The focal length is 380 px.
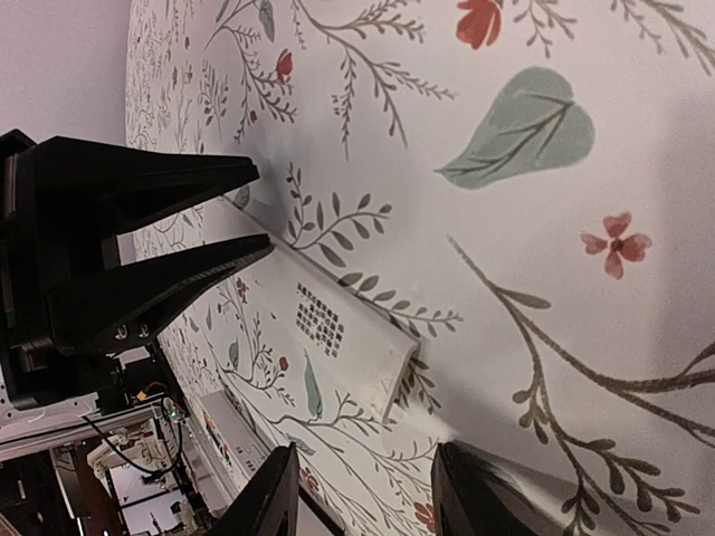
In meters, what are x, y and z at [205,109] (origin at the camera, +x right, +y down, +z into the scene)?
(-0.085, -0.086, 0.187)

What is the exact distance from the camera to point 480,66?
6.5cm

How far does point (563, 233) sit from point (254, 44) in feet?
0.446

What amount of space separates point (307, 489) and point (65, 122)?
0.661m

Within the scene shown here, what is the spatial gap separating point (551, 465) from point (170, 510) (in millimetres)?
4118

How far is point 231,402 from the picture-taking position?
256mm

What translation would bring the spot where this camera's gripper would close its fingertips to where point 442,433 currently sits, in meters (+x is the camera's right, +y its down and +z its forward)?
(0.021, -0.008, 0.000)

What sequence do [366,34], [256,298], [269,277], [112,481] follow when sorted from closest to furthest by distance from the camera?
[366,34]
[269,277]
[256,298]
[112,481]

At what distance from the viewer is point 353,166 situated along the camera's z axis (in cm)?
10.1

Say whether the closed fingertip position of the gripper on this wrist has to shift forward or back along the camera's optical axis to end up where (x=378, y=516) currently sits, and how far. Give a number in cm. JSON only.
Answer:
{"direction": "forward", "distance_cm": 3.7}

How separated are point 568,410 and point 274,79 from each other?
5.29 inches

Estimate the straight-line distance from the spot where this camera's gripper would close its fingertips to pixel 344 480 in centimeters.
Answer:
6.4

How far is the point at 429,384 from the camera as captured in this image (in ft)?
0.309

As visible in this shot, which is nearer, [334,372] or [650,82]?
[650,82]

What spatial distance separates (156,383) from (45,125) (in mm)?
471

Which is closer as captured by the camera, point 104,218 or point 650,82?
point 650,82

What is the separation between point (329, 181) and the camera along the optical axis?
0.362ft

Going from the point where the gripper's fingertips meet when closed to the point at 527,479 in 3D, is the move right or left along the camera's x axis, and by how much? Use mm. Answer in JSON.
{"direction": "right", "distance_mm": 38}

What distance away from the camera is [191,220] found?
23.9 cm

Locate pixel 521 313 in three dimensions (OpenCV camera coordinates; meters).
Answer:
(0.032, 0.009, 0.070)

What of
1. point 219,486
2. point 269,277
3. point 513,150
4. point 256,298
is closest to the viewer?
point 513,150

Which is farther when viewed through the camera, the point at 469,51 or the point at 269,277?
the point at 269,277

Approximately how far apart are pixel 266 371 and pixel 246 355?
0.025m

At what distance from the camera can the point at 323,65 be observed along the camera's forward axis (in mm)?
102

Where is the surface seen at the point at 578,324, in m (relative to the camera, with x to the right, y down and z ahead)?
(0.040, 0.011, 0.061)

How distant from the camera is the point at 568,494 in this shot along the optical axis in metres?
0.065

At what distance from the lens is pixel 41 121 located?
1.482ft
